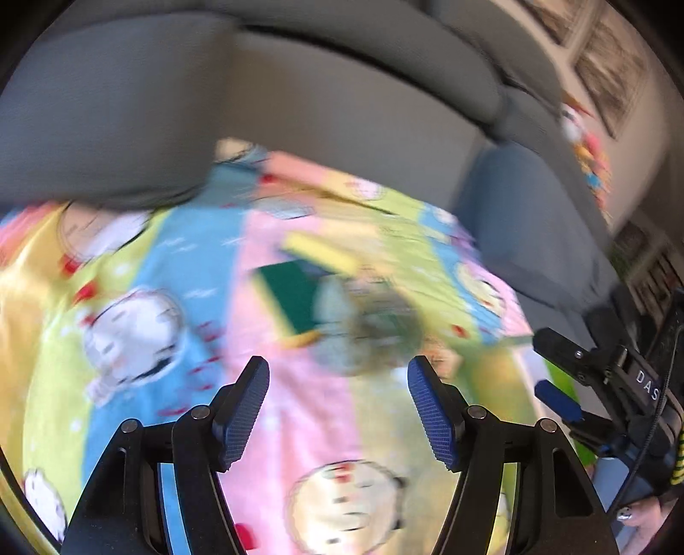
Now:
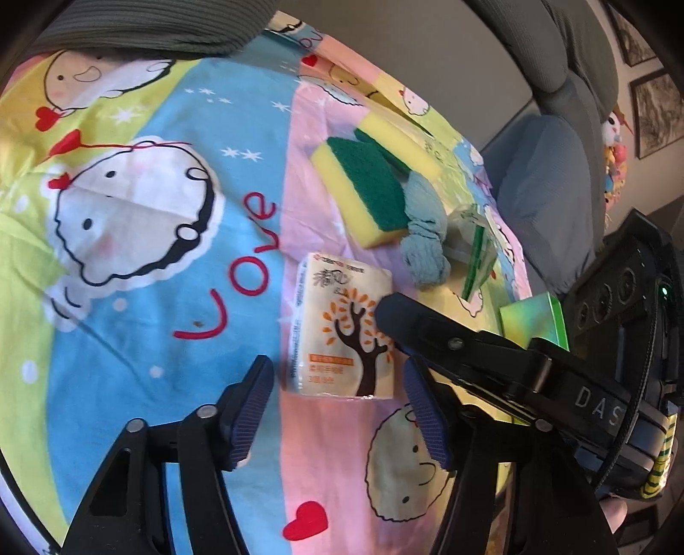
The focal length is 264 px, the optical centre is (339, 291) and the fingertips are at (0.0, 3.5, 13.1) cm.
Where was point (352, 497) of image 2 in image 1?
[277, 530]
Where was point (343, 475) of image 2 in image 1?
[268, 512]
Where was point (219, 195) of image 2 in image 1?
[185, 326]
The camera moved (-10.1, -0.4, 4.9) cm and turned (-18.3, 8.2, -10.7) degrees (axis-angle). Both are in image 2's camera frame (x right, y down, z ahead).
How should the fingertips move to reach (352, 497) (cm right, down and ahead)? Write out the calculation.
In image 1: (277, 530)
Lens distortion: too large to triangulate
Depth ≈ 11.6 cm
Right of the camera ≈ 0.7 cm
Down from the camera ≈ 11.6 cm
Offset = (right, down, depth) − fingertips = (0.7, 11.6, 11.6) − (0.0, 3.5, 13.1) = (0.7, 8.1, -1.5) cm
Between the fingers? no
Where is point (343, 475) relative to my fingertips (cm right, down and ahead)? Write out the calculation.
In image 1: (268, 512)
Lens distortion: too large to triangulate
Depth ≈ 12.0 cm
Right of the camera ≈ 0.2 cm
Down from the camera ≈ 10.2 cm
Offset = (right, down, depth) − fingertips = (0.2, 10.2, 12.0) − (0.0, 3.5, 13.1) = (0.2, 6.7, -1.1) cm
Between the fingers? no
